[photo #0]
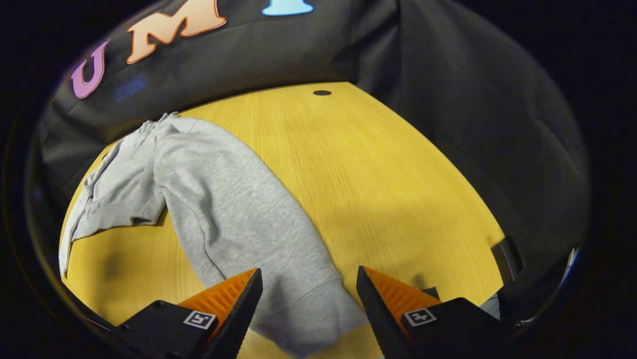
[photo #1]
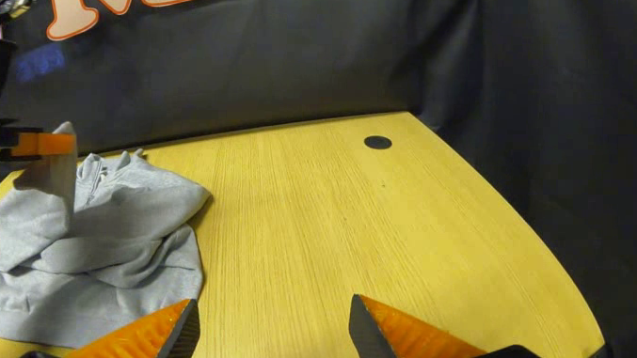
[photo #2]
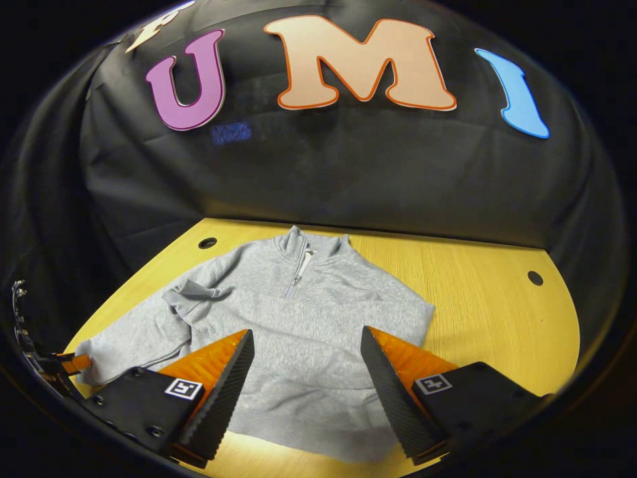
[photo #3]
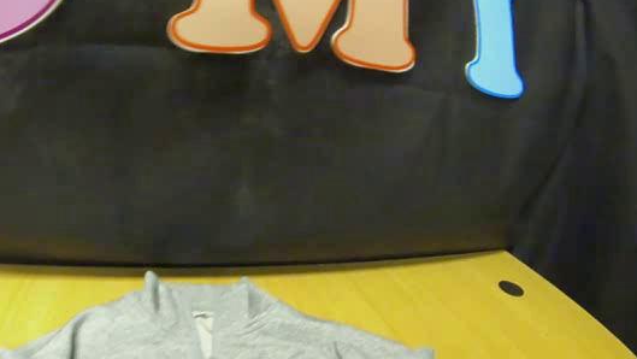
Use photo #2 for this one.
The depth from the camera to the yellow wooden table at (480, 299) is 31.7 centimetres.
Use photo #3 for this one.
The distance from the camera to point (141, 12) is 33.6 centimetres.
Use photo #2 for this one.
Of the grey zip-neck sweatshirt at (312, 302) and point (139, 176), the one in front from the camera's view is the grey zip-neck sweatshirt at (312, 302).
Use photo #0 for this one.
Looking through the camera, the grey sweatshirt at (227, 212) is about 21.7 centimetres away.
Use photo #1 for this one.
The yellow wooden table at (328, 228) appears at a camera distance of 40.6 centimetres.
